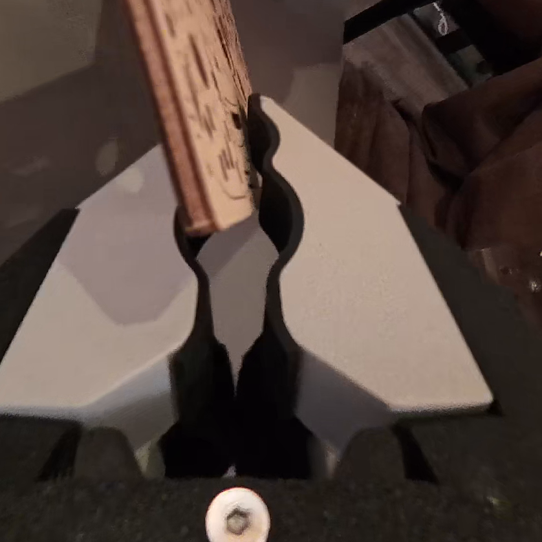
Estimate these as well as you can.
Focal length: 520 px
How far from the spot at pixel (26, 303) is the spot at pixel (389, 308) (mm)? Answer: 54 mm
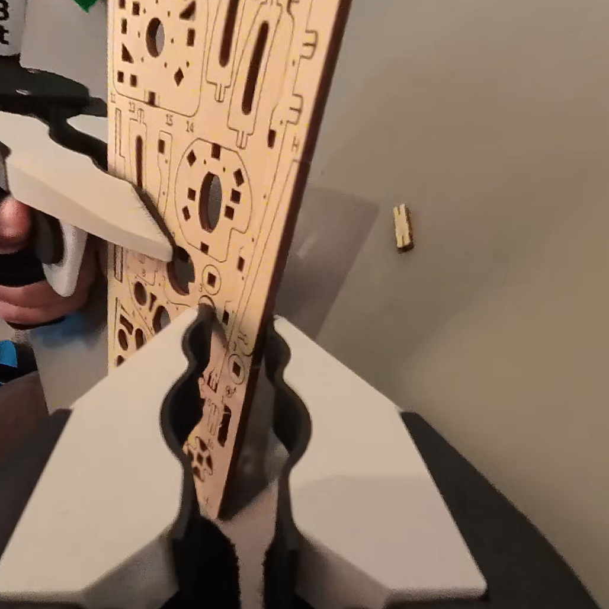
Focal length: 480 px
How far from the spot at pixel (188, 351) is the spot at pixel (326, 256) (mm)? Answer: 83 mm
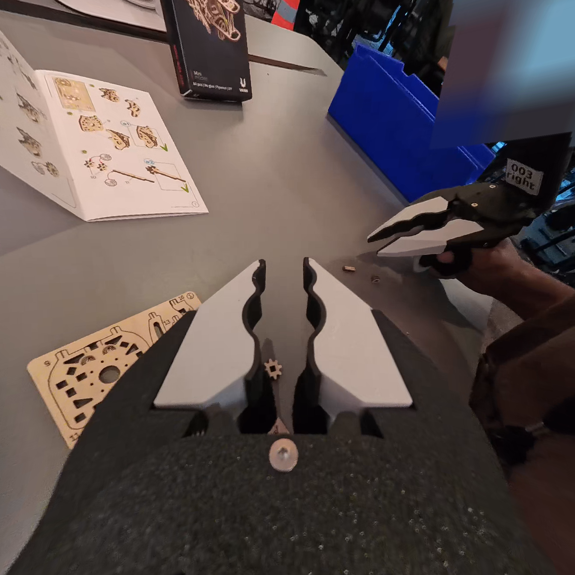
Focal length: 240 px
How far from the spot at pixel (366, 25) is the spot at pixel (308, 94) (mm)? Answer: 3425 mm
